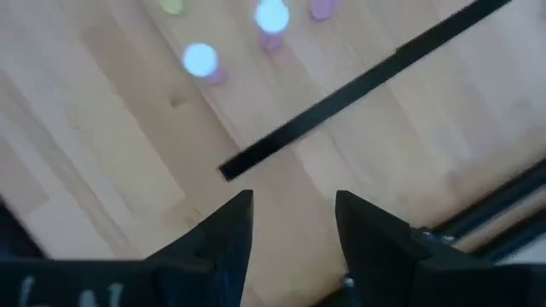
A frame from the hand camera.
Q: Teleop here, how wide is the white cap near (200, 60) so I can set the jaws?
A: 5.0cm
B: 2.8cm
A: B
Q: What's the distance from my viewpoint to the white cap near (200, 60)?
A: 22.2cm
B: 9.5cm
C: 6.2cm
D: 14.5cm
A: A
